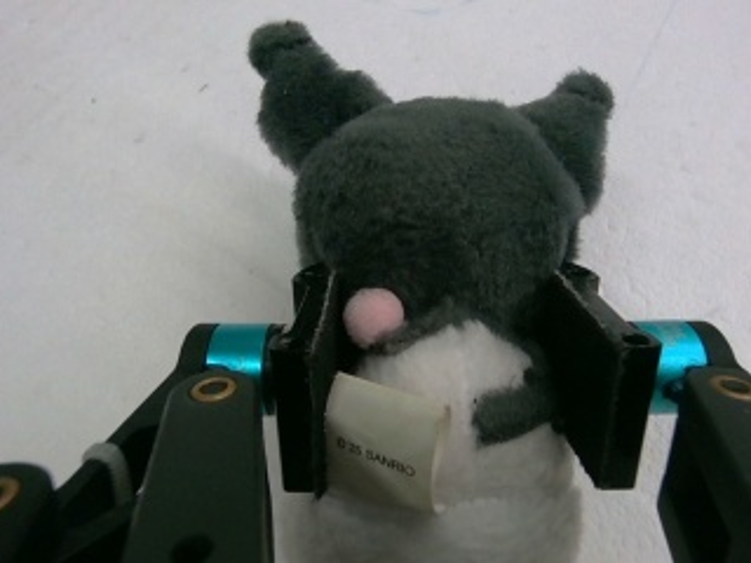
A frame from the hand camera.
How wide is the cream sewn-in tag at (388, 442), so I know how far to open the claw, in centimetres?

1.8

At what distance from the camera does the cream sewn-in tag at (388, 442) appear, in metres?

0.072

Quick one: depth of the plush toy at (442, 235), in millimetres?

78

